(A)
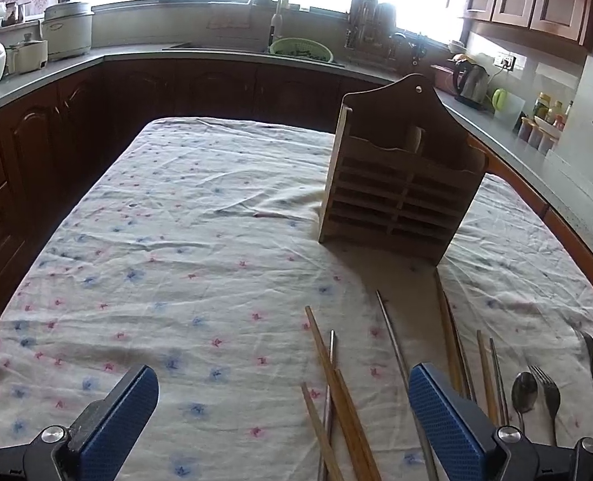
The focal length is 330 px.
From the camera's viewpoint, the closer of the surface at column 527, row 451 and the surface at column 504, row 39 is the surface at column 527, row 451.
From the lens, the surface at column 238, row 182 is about 42 cm away.
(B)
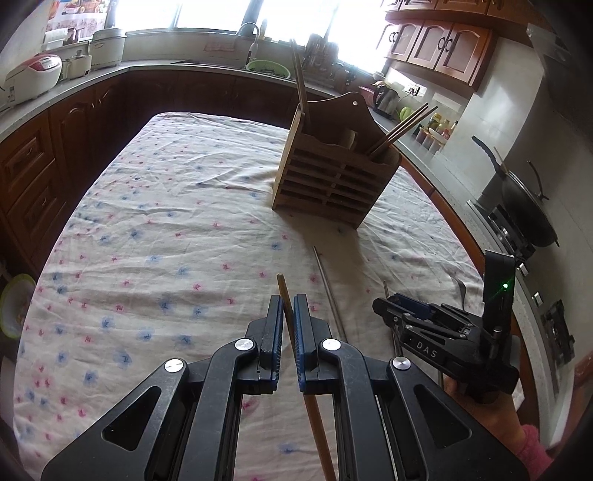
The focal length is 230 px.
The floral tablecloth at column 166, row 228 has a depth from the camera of 24 cm.
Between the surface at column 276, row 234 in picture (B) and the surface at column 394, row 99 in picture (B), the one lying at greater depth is the surface at column 394, row 99 in picture (B).
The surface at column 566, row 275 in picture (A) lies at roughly 41 cm from the camera.
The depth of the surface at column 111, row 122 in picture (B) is 92 cm.
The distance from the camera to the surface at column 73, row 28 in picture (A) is 108 cm.
